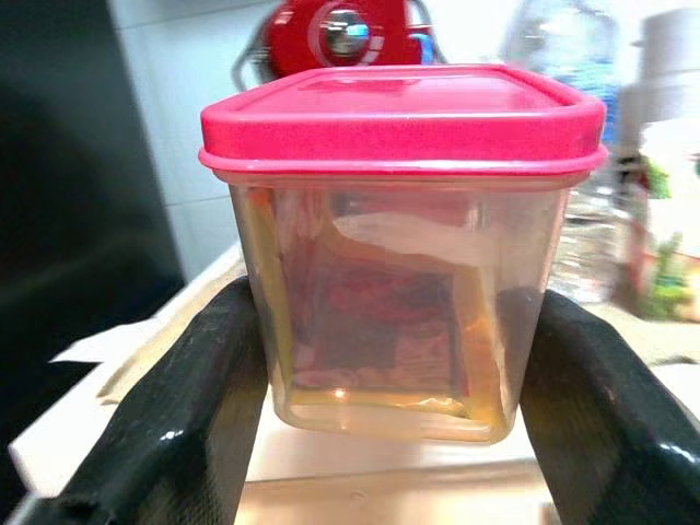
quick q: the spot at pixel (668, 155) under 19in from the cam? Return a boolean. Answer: True
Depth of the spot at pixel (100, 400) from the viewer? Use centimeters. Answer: 23.5cm
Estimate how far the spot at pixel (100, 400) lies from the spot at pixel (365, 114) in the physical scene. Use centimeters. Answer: 24.1cm
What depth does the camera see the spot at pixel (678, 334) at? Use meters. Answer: 0.234m
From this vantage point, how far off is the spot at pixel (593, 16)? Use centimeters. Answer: 25.4cm
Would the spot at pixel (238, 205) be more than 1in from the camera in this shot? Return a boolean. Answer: True
